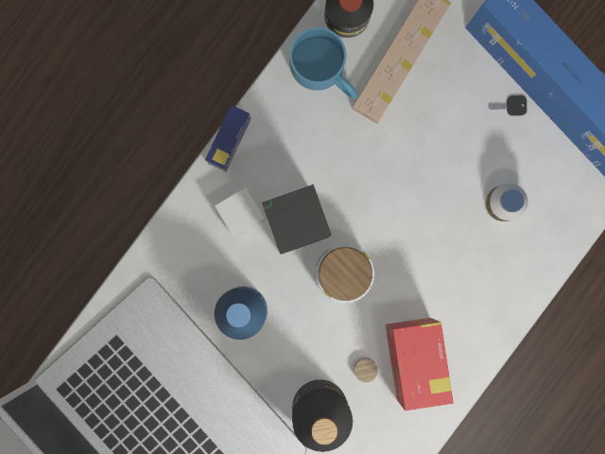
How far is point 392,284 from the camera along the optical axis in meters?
2.074

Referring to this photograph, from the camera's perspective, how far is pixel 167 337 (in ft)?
6.753

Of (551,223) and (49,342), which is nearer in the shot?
(551,223)

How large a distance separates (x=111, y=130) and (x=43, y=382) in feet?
2.826

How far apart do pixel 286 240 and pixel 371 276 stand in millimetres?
149

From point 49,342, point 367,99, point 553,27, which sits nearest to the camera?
point 553,27

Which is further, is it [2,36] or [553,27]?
[2,36]

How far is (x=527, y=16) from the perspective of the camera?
1.889 metres

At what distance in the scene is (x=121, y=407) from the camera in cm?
205.5

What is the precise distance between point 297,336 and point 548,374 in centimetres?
88.8

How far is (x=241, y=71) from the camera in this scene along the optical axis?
111.27 inches

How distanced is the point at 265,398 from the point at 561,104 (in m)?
0.565

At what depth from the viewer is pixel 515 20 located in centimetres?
188.9

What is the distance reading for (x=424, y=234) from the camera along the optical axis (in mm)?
2076

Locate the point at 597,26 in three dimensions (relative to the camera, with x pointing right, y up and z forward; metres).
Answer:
(0.556, 0.378, 2.833)

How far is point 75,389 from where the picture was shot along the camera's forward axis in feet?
6.745

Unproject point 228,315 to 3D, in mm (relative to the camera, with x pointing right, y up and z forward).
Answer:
(-92, -110, 1875)
